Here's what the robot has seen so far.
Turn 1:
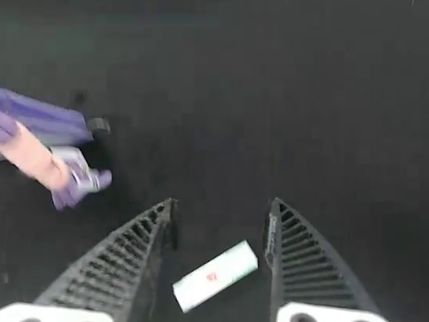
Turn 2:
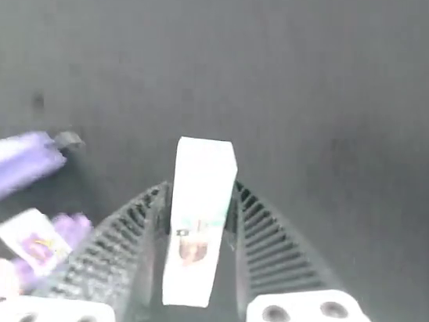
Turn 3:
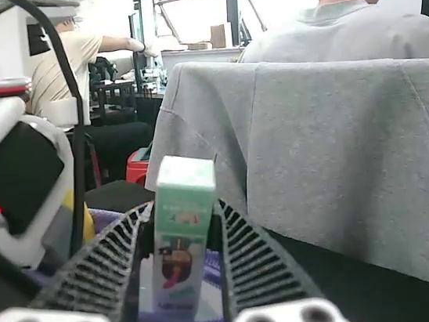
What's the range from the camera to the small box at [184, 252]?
0.122 meters, roughly.
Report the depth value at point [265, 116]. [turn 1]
Roughly 0.303 meters.
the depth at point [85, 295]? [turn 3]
0.082 meters or so.
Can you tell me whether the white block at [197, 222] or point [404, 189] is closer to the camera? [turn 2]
It looks like the white block at [197, 222] is nearer.
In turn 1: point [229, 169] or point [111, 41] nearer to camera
Point [229, 169] is closer.
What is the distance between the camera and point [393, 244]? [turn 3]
I'd estimate 0.442 meters.
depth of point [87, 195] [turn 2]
It's about 0.255 meters away.
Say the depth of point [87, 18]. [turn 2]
It's about 0.279 meters away.
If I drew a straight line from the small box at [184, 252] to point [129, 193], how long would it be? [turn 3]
Best guess: 0.517 meters.
